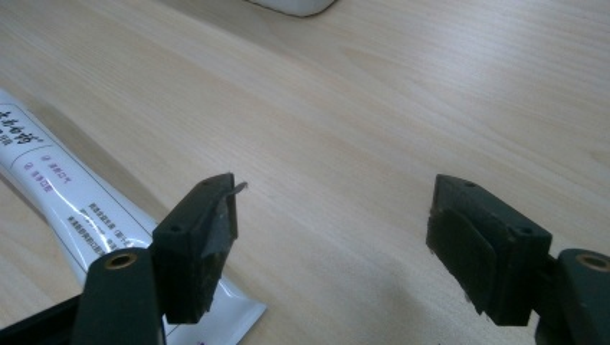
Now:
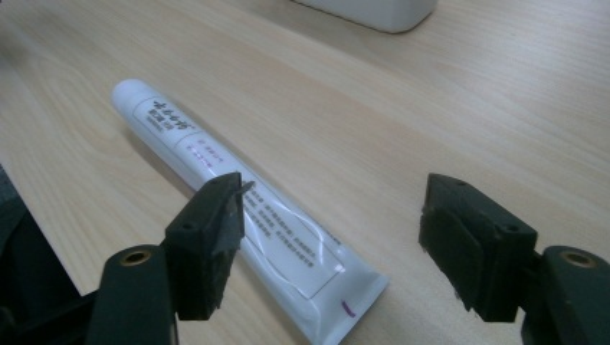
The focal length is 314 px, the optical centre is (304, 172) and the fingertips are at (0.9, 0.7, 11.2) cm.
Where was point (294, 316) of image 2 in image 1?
out of view
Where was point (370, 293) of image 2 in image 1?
[242, 325]
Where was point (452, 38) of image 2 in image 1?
[363, 19]
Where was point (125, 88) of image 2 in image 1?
out of view
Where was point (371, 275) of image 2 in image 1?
[247, 302]
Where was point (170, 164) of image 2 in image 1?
[14, 186]
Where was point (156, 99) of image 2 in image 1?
[1, 107]
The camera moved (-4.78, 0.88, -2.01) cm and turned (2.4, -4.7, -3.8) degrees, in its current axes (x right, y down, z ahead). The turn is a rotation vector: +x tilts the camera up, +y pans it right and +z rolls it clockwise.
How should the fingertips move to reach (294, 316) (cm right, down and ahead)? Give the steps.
Match in image 1: out of view, so can't triangulate
Depth ≈ 13.0 cm
Right of the camera = (x - centre x) × depth / focal length = (294 - 304) × 13.0 / 314 = -0.4 cm
Down from the camera = (y - centre y) × depth / focal length = (316 - 172) × 13.0 / 314 = 6.0 cm
Offset = (right, down, depth) - fingertips = (-0.4, 6.0, 13.0) - (0.9, 0.7, 11.2) = (-1.3, 5.3, 1.8) cm
Between the fingers? no
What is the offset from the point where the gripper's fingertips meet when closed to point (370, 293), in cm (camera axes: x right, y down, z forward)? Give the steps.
Match in image 1: (242, 325)
Lens distortion: small
With the camera's turn undone = (242, 325) rotated by (-2.4, 4.7, 3.8) degrees = (257, 336)
Disparity in x = 257 - 370 = -113 px
Pixels from centre = 257 - 304 = -47 px
Depth = (focal length × move right - pixels from centre × move ahead) / disparity = (314 × (-4.78) - (-47) × (-2.01)) / (-113) = (-1500.92 - 94.47) / (-113) = -1595.39 / (-113) = 14.1 cm
Right of the camera = (x - centre x) × depth / focal length = (370 - 304) × 14.1 / 314 = 3.0 cm
Down from the camera = (y - centre y) × depth / focal length = (293 - 172) × 14.1 / 314 = 5.4 cm
Offset = (right, down, depth) - fingertips = (3.0, 5.4, 14.1) - (0.9, 0.7, 11.2) = (2.1, 4.7, 2.9) cm
Between the fingers? no
